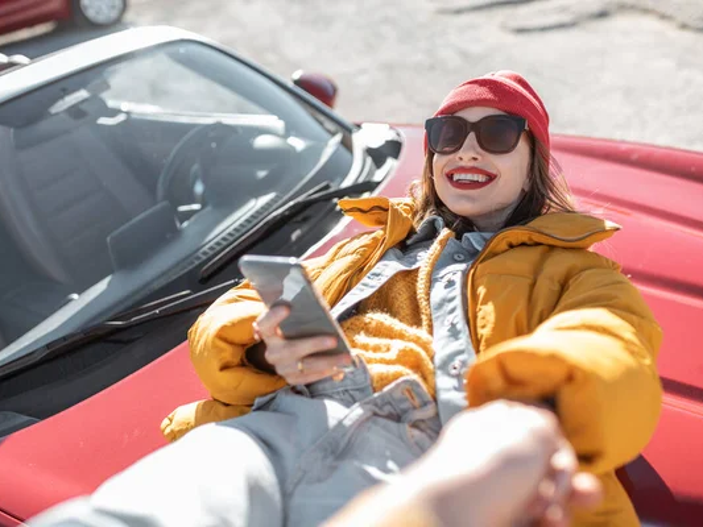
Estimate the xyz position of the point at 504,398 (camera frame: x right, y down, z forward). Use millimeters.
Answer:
(249, 220, 1503)

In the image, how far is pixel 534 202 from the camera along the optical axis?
222cm

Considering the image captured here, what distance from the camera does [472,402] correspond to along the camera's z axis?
61.2 inches

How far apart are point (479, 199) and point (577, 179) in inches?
43.6

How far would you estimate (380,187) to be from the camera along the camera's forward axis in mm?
3039

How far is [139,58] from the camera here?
316 cm

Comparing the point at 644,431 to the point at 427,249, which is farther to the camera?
the point at 427,249

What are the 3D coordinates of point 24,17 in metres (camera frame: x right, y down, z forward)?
(-2.57, -1.93, 7.24)

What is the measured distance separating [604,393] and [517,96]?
909mm

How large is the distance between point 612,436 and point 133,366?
130cm

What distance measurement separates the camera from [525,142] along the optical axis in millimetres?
2193

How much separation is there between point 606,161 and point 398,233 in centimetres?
135

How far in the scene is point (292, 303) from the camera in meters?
1.73

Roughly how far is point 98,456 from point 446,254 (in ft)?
3.03

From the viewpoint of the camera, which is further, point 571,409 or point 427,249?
point 427,249

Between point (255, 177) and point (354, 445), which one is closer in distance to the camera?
point (354, 445)

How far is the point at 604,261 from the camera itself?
1.99 m

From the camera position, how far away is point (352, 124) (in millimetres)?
3547

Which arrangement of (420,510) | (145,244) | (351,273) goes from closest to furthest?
(420,510) < (351,273) < (145,244)

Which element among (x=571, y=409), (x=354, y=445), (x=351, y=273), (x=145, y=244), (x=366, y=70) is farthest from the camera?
(x=366, y=70)

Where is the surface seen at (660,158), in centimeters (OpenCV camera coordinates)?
(109, -37, 326)

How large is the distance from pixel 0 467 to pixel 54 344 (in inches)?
14.2

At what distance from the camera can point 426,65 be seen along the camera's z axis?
6854 millimetres
